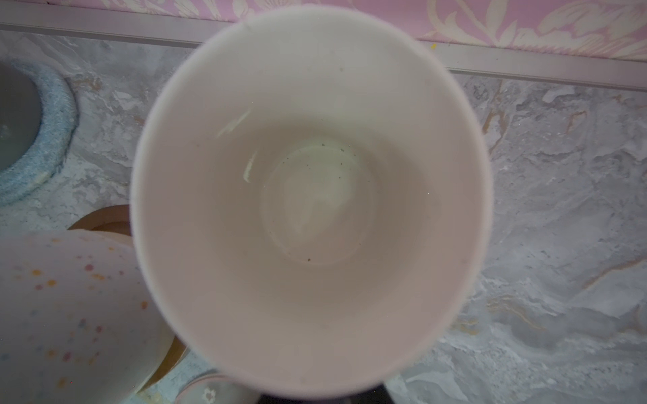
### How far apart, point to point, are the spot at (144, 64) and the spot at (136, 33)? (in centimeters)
3.8 cm

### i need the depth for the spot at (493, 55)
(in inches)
6.8 in

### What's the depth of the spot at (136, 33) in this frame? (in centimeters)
18.6 cm

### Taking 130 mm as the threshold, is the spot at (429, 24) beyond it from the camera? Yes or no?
yes

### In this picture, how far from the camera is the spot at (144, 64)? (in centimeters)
17.2 cm

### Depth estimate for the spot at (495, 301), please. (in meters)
0.149 m

